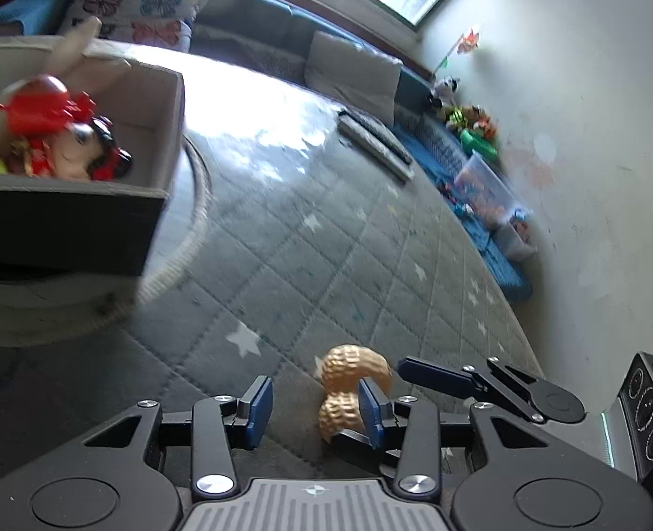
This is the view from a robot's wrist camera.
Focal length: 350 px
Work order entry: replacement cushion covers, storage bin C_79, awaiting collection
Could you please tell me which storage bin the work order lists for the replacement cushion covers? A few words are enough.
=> Storage bin C_79
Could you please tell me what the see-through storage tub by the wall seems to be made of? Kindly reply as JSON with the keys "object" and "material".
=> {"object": "see-through storage tub", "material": "plastic"}
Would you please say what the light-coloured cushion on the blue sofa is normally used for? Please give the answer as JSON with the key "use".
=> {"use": "supporting the back or head while sitting or resting"}
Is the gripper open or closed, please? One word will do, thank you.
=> Open
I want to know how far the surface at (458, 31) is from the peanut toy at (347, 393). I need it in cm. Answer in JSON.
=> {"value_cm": 297.4}
